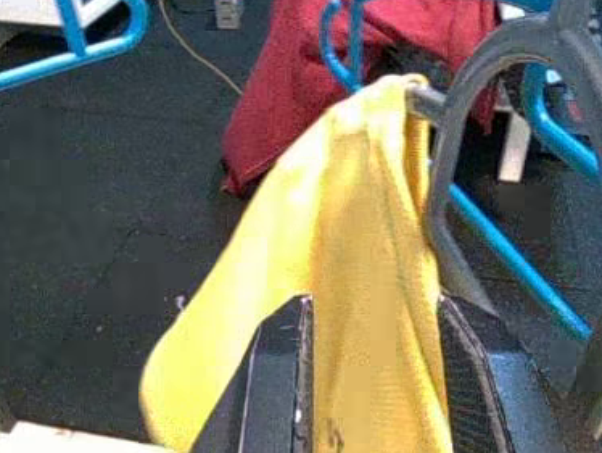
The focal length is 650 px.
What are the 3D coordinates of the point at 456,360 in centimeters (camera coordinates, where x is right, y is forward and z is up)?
(2.2, 9.2, -1.9)

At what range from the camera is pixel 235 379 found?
0.084 m

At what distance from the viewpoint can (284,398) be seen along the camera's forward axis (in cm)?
8.0

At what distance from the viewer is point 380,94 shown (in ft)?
0.651

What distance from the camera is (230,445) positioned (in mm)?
74

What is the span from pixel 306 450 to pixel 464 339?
2.9 cm

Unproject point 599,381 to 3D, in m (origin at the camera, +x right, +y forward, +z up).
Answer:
(0.049, 0.106, -0.026)

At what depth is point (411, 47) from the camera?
1.140 meters

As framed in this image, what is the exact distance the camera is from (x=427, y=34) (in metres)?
1.124

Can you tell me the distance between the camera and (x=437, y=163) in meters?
0.169

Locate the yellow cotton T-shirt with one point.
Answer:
(358,332)

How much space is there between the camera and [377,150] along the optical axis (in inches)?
7.32
